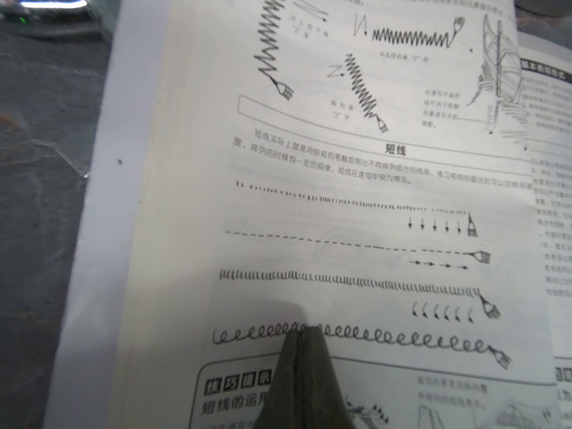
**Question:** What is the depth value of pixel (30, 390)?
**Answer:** It's about 0.083 metres away.

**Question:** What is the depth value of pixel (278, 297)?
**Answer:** It's about 0.096 metres away.

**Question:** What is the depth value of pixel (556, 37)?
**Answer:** It's about 0.181 metres away.

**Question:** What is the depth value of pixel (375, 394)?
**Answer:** It's about 0.095 metres away.

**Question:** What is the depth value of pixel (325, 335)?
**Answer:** It's about 0.098 metres away.

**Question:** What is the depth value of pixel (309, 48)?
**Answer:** It's about 0.116 metres away.

